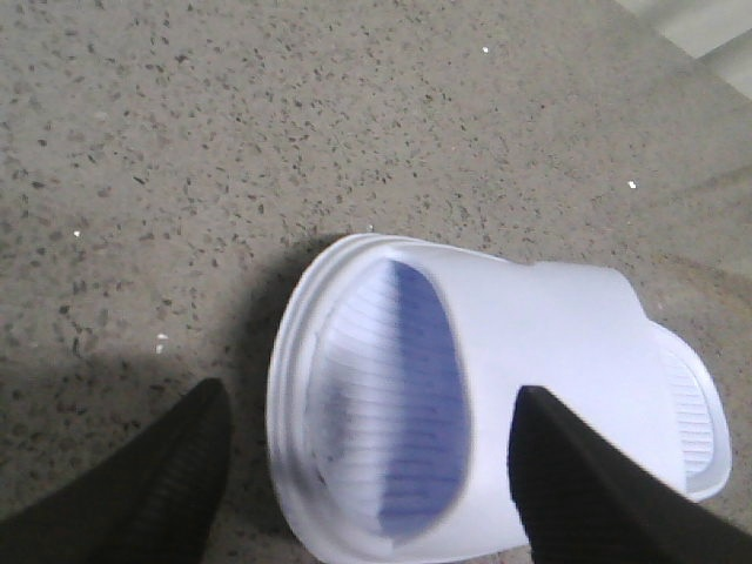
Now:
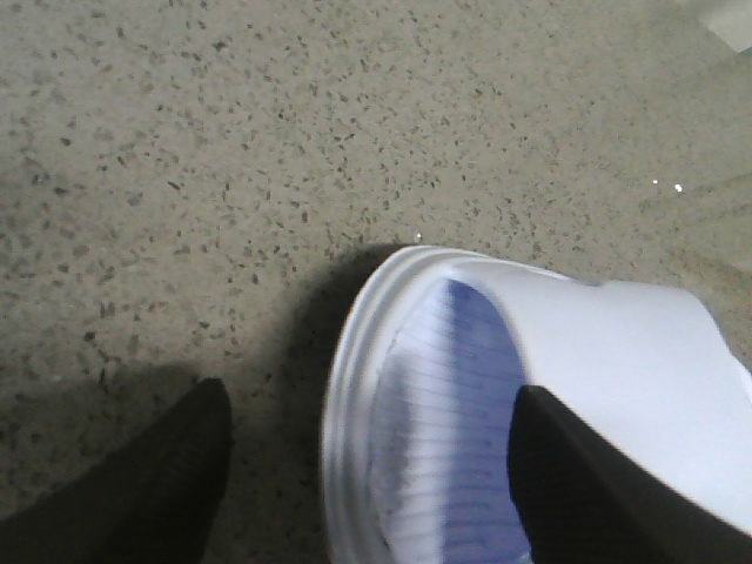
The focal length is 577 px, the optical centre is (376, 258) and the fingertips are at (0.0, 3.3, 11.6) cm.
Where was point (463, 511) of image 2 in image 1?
[407, 467]
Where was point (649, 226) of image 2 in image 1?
[601, 219]
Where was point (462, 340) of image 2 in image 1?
[406, 316]
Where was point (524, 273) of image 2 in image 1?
[459, 254]
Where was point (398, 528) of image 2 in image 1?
[340, 473]
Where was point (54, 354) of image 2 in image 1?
[33, 324]
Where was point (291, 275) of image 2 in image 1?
[249, 260]
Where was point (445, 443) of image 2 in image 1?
[390, 406]
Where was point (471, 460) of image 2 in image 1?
[416, 422]
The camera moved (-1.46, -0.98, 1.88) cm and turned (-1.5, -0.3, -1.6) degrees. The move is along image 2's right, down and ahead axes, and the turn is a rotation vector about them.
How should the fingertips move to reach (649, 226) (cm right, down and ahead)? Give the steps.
In image 1: (601, 219)
Lens distortion: small
With the camera's turn undone = (601, 219) rotated by (1.5, 0.3, 1.6) degrees = (606, 210)
Shift in x = 606 - 649 = -43 px
Pixels from centre = 606 - 376 = 230 px
Depth = (focal length × move right - pixels from centre × move ahead) / shift = (577 × (-1.46) - 230 × 1.88) / (-43) = (-842.42 - 432.4) / (-43) = -1274.82 / (-43) = 29.6 cm
Right of the camera ≈ 13.8 cm
Down from the camera ≈ -1.6 cm
From the fingertips = (right, down, depth) - fingertips = (13.8, -1.6, 29.6) - (0.0, 3.3, 11.6) = (13.8, -4.9, 18.0) cm
Between the fingers? no
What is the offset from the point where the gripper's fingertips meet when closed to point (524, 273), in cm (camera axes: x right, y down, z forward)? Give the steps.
In image 1: (459, 254)
Lens distortion: small
With the camera's turn undone = (459, 254) rotated by (1.5, 0.3, 1.6) degrees = (462, 241)
Shift in x = 462 - 524 = -62 px
Pixels from centre = 462 - 376 = 86 px
Depth = (focal length × move right - pixels from centre × move ahead) / shift = (577 × (-1.46) - 86 × 1.88) / (-62) = (-842.42 - 161.68) / (-62) = -1004.1 / (-62) = 16.2 cm
Right of the camera = (x - centre x) × depth / focal length = (524 - 376) × 16.2 / 577 = 4.2 cm
Down from the camera = (y - centre y) × depth / focal length = (273 - 258) × 16.2 / 577 = 0.4 cm
From the fingertips = (right, down, depth) - fingertips = (4.2, 0.4, 16.2) - (0.0, 3.3, 11.6) = (4.2, -2.9, 4.6) cm
Between the fingers? no
